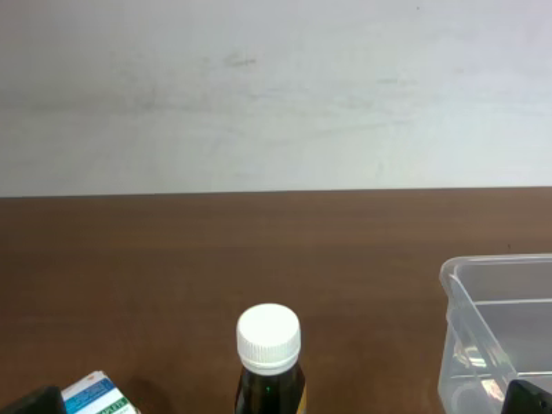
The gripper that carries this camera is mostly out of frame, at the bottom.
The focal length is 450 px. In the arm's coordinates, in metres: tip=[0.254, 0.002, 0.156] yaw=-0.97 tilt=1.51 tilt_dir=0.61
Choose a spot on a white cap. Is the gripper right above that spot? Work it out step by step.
White cap: pixel (268, 336)
Going straight down, the gripper lands: below the image
Gap right in the image ~ -0.009 m
Gap up in the image ~ 0.095 m
Image right, in the arm's axes = (cos(yaw), sin(yaw)) = (cos(-0.97), sin(-0.97)) = (0.565, -0.825)
Image up, in the arm's axes = (-sin(yaw), cos(yaw)) = (0.825, 0.565)
Move = gap right * image right + gap up * image up = -0.009 * (0.565, -0.825) + 0.095 * (0.825, 0.565) = (0.073, 0.061) m
Goal = tip + move = (0.254, 0.002) + (0.073, 0.061) = (0.327, 0.063) m
Distance to move = sqrt(0.073**2 + 0.061**2) = 0.095 m
Lined up (within 0.02 m)? 0.095 >= 0.02, so no
